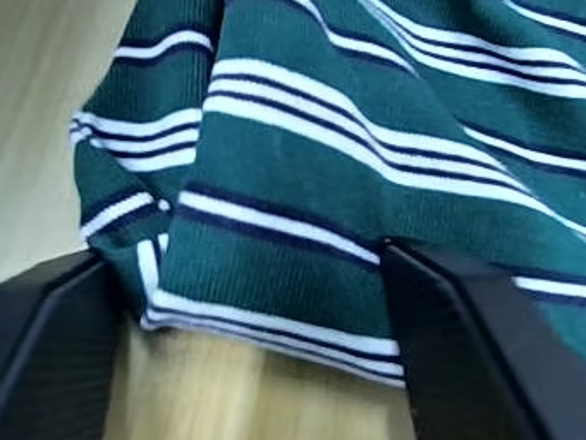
<question>Between the surface at [30, 299] and the surface at [402, 172], how much farther out is the latter?</question>
<answer>~0.03m</answer>
<question>Between the surface at [530, 403] and the surface at [181, 179], how much farther out is the latter?</question>
<answer>~0.03m</answer>
<question>What's the depth of the surface at [365, 420] in this frame?</question>
<answer>~0.10m</answer>
<question>What is the distance between the camera and the surface at [205, 373]?</question>
<answer>~0.10m</answer>
<question>the camera and the surface at [423, 403] less than 0.1m apart?</question>
<answer>yes</answer>
